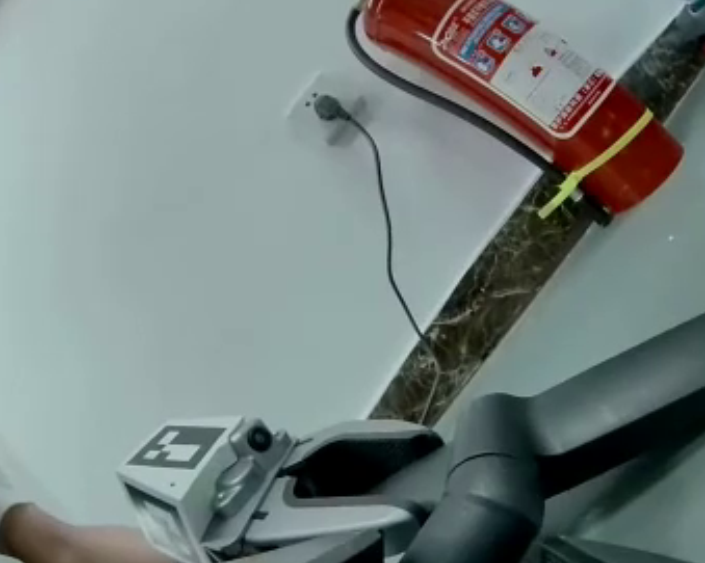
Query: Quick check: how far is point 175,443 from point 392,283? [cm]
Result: 34.5
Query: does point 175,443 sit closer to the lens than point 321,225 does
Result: yes
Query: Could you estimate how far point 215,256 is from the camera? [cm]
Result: 55.1
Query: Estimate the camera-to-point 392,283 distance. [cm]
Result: 47.0
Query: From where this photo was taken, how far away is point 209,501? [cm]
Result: 15.8
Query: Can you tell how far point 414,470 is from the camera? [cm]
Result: 15.1
